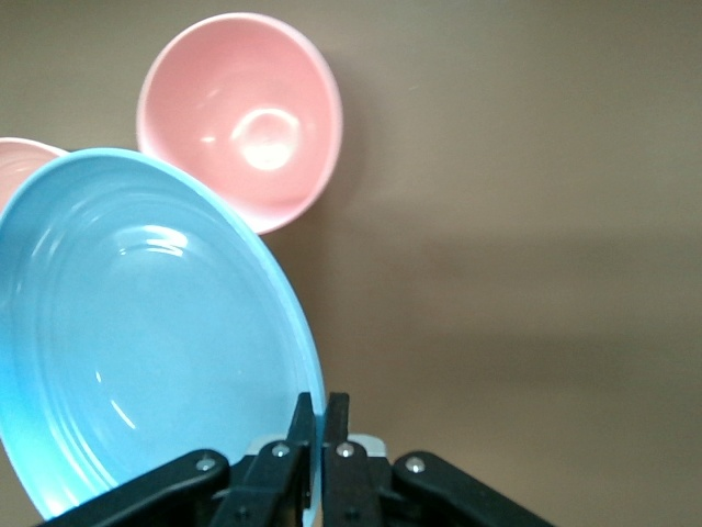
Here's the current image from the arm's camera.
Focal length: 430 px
the pink bowl at [241, 115] camera depth: 308 mm
the blue plate at [143, 342]/the point at [271, 184] closer to camera: the blue plate at [143, 342]
3D distance between the blue plate at [143, 342] and the pink bowl at [241, 115]: 188 mm
distance from camera to the point at [206, 120]: 305 mm
the point at [257, 436] to the point at [108, 142] straight line: 288 mm
the point at [206, 120] to the point at [223, 29] dist: 62 mm
the point at [216, 265] / the point at [629, 116] distance: 274 mm
the point at [257, 436] depth (from camera): 173 mm
